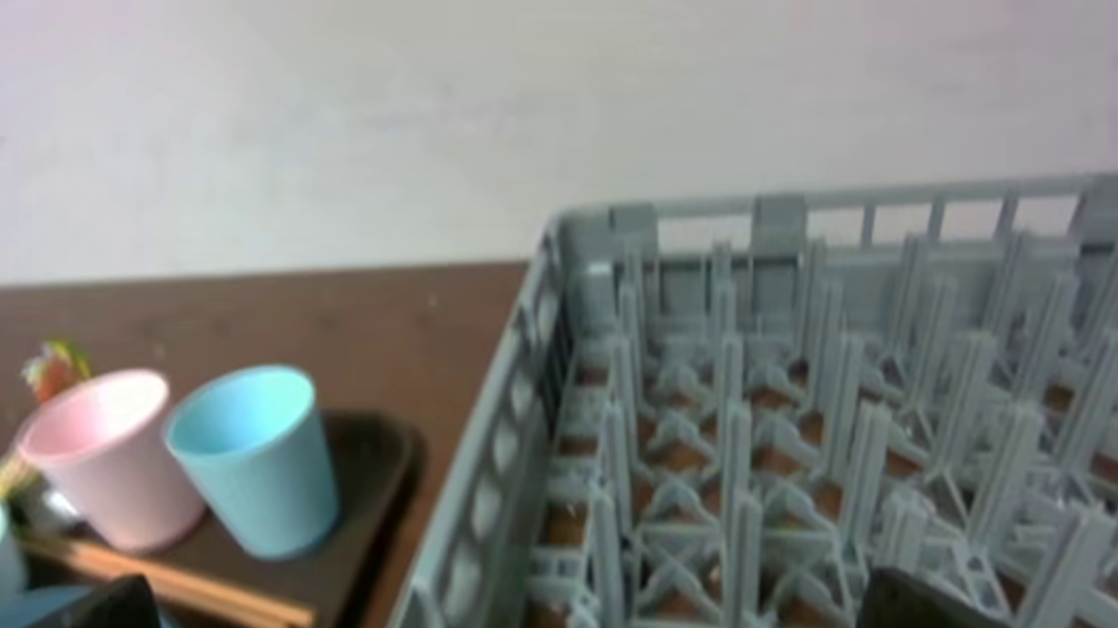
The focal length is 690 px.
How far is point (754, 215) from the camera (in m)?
0.444
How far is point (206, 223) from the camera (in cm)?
70.2
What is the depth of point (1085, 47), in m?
0.474
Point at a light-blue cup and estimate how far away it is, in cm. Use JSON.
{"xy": [245, 427], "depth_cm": 38.2}
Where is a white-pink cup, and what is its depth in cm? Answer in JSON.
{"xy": [60, 442], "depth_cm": 37.8}
